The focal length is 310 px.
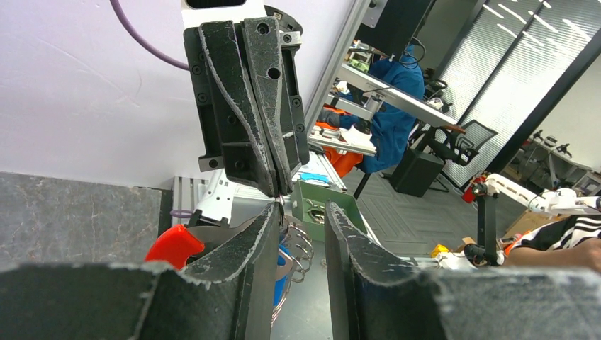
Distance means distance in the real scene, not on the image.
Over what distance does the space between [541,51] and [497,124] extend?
91.1cm

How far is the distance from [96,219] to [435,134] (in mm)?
3789

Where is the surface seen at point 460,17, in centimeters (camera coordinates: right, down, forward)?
(208.9, -207.1, 409.1)

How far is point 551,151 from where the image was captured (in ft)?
12.86

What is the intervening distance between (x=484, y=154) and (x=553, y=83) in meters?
1.03

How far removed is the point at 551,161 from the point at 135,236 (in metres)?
4.86

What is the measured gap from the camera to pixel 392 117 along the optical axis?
1.50 metres

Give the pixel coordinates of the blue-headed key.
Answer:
[283, 277]

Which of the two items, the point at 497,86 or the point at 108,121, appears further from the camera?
the point at 497,86

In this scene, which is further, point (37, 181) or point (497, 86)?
point (497, 86)

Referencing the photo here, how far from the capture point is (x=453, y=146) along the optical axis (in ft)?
12.26

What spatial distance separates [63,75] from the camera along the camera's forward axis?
0.60 meters

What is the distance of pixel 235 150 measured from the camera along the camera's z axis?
0.20 m

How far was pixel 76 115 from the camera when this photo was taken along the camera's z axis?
64.8cm

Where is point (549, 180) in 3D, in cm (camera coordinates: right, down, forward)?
(317.2, 12.6, 393.6)

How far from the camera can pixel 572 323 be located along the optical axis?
0.096 ft

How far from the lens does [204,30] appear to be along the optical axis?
0.607 ft
